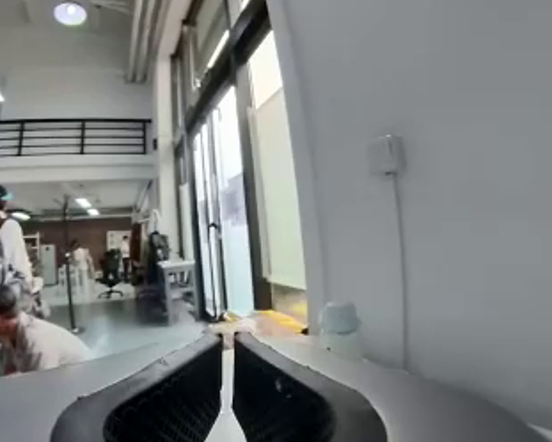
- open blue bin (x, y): No open blue bin in this image
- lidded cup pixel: (336, 322)
